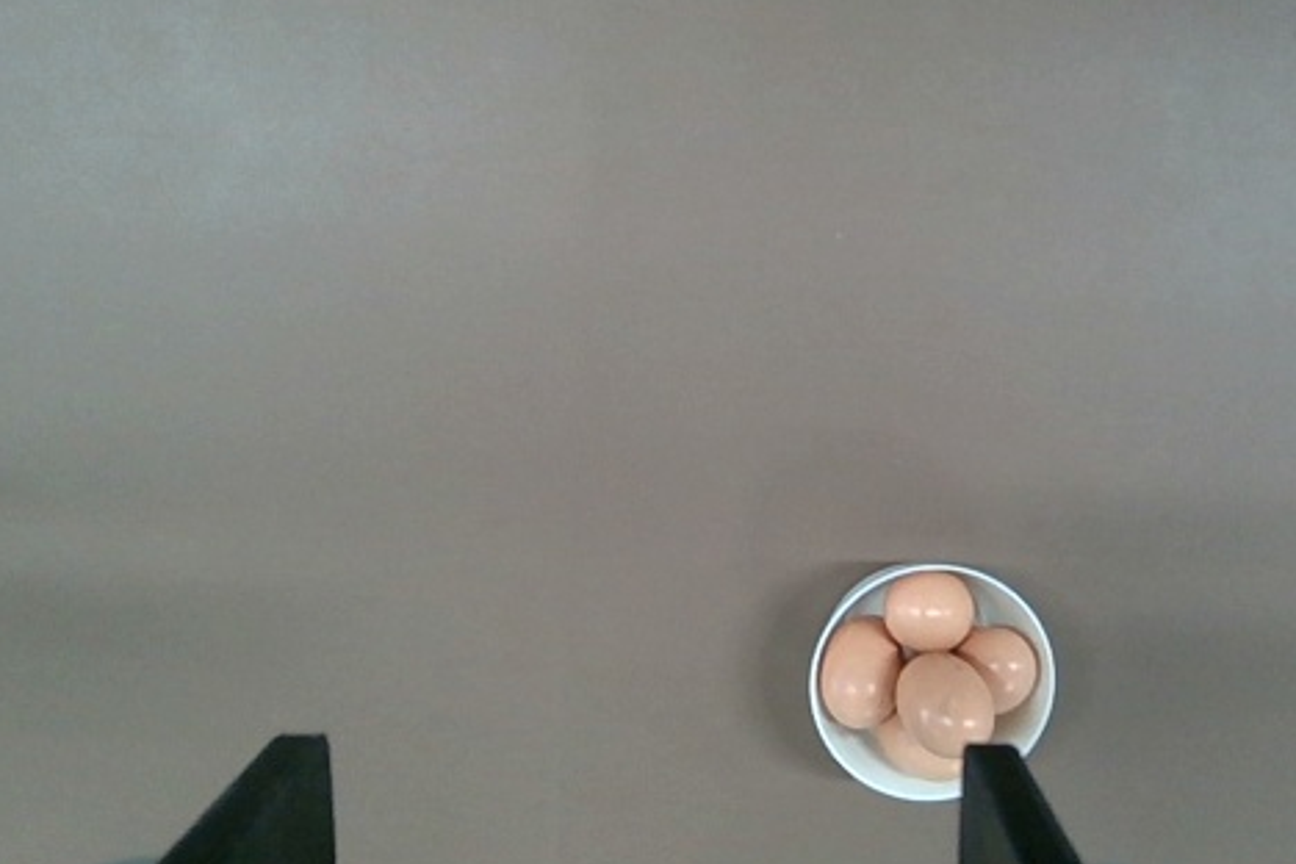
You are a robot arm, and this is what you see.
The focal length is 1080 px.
the tan-brown egg @ <931, 607>_width ... 0.043 metres
range to the tan-brown egg @ <931, 607> ... 0.508 metres
